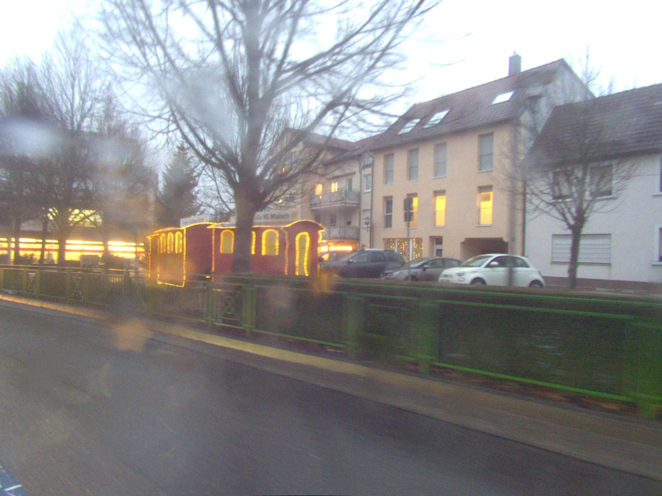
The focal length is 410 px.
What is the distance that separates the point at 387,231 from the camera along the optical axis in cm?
2852

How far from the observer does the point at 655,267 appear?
18563 millimetres

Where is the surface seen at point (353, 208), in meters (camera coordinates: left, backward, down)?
(-1.79, -33.82, -3.11)

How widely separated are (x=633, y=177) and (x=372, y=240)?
14921mm

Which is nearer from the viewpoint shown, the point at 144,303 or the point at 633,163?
the point at 144,303

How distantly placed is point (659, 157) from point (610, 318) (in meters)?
19.2

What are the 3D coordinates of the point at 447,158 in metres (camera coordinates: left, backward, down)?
(-7.02, -25.36, -5.28)

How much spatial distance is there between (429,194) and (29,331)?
899 inches

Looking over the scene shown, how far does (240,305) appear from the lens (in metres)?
6.87

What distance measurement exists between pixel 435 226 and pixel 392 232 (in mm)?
3039

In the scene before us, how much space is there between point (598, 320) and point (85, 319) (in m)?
9.06

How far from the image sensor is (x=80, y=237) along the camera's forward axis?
130 feet

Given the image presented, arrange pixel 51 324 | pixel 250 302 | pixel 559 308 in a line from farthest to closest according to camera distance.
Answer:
1. pixel 51 324
2. pixel 250 302
3. pixel 559 308

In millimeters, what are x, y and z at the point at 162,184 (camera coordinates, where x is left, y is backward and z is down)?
(9435, -22558, -3424)

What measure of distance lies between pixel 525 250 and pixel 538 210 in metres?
2.11

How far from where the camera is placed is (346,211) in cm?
3452

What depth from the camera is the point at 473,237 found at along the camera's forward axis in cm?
2426

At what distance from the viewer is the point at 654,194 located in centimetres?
1864

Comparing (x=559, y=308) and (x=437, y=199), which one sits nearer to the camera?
(x=559, y=308)

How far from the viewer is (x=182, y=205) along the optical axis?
22.9m

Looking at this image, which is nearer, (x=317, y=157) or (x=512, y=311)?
(x=512, y=311)

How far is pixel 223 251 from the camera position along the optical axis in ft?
40.4

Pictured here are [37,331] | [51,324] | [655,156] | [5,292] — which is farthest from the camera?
[655,156]
